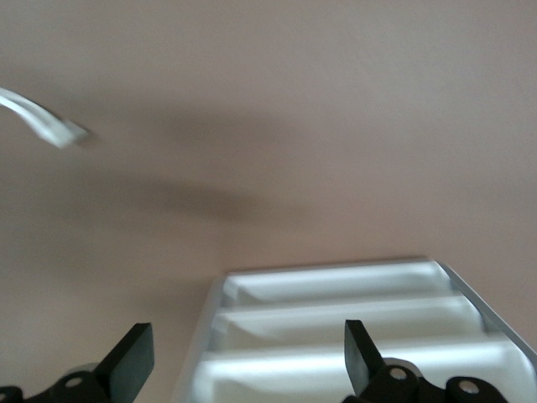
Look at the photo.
<question>How much should the hand move in the plane normal to the approach direction to point right at the white curved strip at x=43, y=121 (centimetres)?</question>
<answer>23.1 cm left, 13.5 cm up.</answer>
<question>How much space is there between your fingertips and the drawer fronts at x=335, y=324 (centimetres)?</question>
<answer>18.9 cm.</answer>
<question>Along the approach direction, how far is the white curved strip at x=43, y=121 past the fingertips (centimetres)?</question>
<answer>18.8 cm.</answer>
